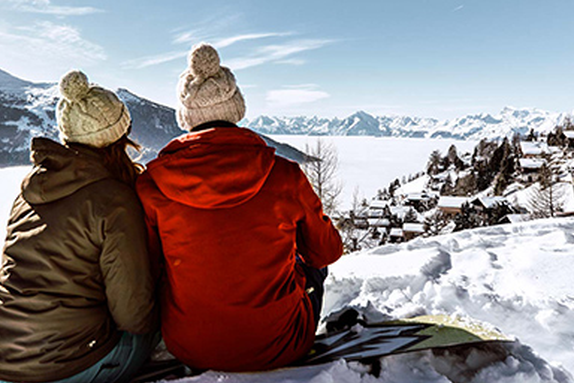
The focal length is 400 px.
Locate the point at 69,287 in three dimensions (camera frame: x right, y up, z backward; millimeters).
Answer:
(-1036, -452, -1895)

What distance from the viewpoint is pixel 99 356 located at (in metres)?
2.05

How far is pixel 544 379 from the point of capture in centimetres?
229

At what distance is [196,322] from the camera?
79.2 inches

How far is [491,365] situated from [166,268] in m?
1.84

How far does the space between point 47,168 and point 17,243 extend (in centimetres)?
37

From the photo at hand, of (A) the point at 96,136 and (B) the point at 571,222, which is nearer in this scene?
(A) the point at 96,136

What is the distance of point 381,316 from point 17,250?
2.38 metres

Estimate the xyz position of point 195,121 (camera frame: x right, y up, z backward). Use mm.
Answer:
(-475, 358, -2000)

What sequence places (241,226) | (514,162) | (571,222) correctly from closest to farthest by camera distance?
1. (241,226)
2. (571,222)
3. (514,162)

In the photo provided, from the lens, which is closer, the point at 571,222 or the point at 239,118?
the point at 239,118

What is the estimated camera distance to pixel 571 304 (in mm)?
3349

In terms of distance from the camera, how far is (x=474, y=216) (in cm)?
3228

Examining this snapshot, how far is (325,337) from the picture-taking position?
2.66 meters

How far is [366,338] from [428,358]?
34 cm

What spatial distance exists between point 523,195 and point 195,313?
131ft

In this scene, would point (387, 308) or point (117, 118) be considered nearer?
point (117, 118)

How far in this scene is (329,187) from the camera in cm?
2428

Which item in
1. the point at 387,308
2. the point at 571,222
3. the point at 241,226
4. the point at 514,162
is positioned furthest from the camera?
the point at 514,162

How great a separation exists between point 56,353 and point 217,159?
1221 mm

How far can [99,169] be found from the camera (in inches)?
76.0

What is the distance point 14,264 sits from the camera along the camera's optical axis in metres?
1.85

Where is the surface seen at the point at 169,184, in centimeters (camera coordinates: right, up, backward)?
(-53, 3, -176)
